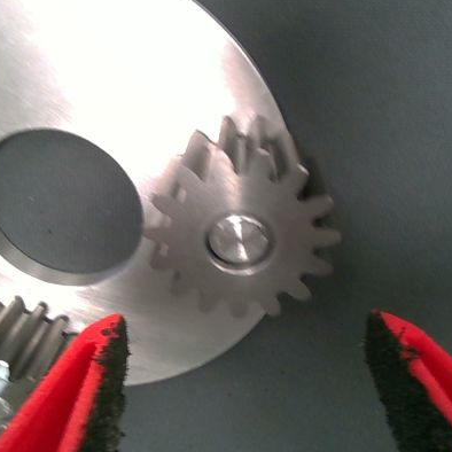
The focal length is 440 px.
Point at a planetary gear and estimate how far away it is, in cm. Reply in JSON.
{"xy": [240, 235], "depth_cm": 10.2}
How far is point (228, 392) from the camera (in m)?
0.162
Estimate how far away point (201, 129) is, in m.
0.113
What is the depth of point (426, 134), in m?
0.116
